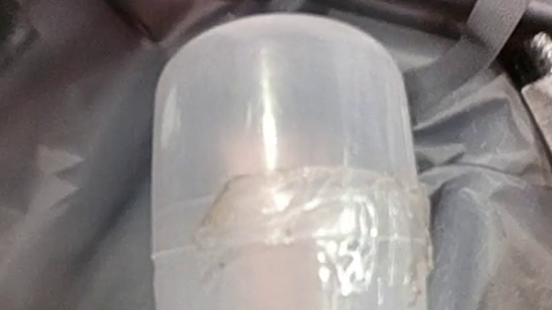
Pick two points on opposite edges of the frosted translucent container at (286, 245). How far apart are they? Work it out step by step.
Physical span ~ 4.5 cm
Edge pixels: (153, 283), (427, 283)
Apparent span = 427 - 153 = 274 px
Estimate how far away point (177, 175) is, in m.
0.07
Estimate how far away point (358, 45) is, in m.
0.07
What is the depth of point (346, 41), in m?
0.07
